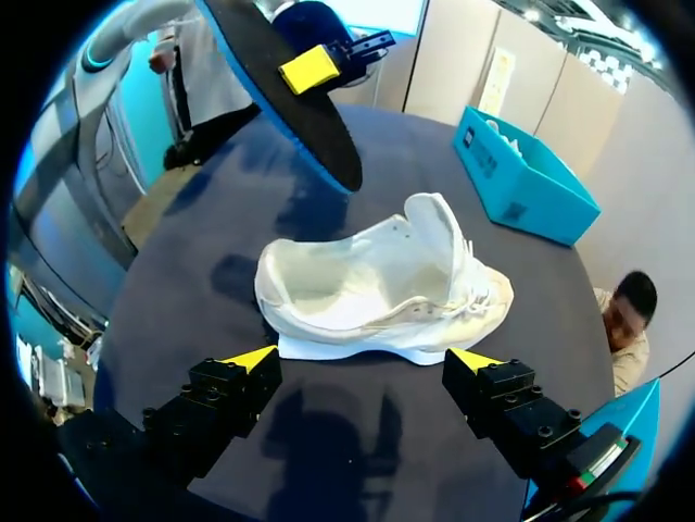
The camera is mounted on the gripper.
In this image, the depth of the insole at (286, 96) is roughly 9 cm.
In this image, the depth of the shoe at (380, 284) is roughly 22 cm.
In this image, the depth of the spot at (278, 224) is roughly 32 cm.
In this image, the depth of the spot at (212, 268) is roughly 27 cm.
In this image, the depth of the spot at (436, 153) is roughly 53 cm.
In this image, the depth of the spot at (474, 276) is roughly 20 cm.
